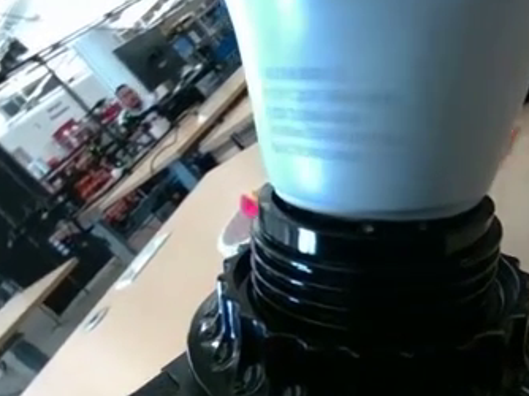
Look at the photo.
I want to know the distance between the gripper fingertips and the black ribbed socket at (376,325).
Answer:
Right now, the black ribbed socket at (376,325) is 4.2 centimeters from the gripper tips.
